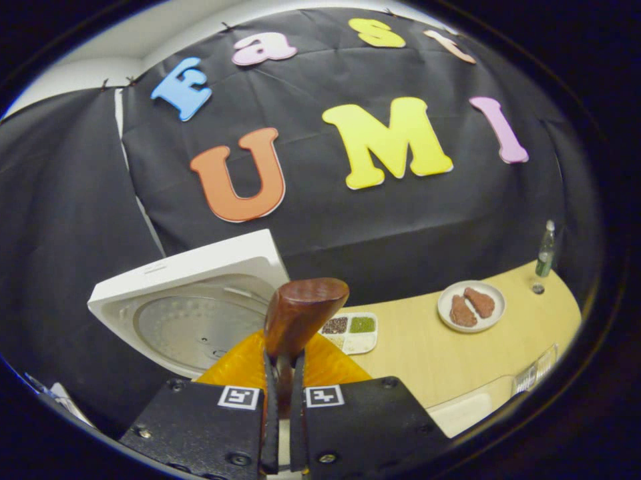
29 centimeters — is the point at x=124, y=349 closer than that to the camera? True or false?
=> false
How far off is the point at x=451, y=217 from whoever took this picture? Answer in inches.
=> approximately 23.1 inches
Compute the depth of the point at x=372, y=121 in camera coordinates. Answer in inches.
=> approximately 21.3 inches
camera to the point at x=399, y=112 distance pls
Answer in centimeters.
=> approximately 52.1 centimeters
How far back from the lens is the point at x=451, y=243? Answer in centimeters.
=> approximately 60.9 centimeters
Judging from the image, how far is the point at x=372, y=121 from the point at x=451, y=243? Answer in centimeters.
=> approximately 49.2 centimeters
